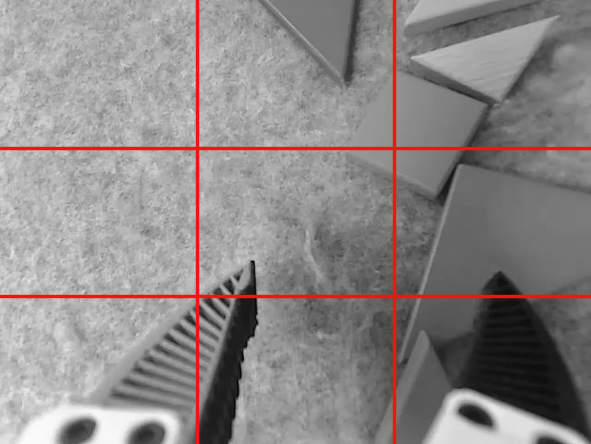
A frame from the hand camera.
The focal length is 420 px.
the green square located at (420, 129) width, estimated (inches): 1.3
